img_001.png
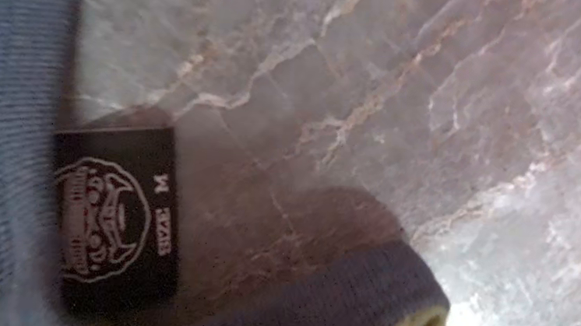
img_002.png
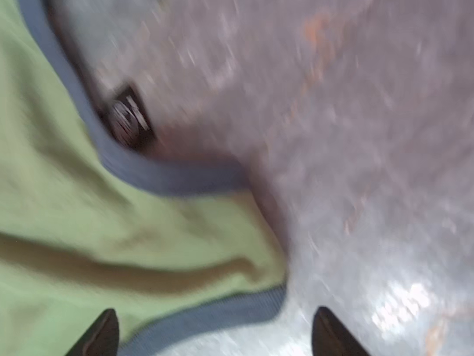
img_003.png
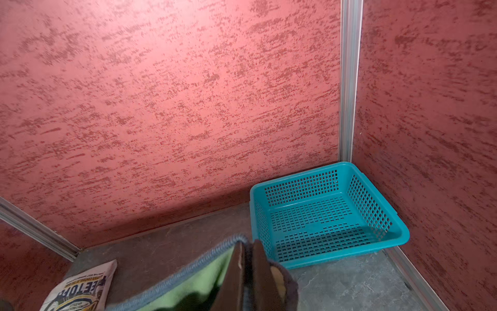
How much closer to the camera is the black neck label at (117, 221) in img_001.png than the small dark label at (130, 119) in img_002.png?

0.074 m

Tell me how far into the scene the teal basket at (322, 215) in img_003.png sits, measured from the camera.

0.572 m

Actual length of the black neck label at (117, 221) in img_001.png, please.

0.042 m

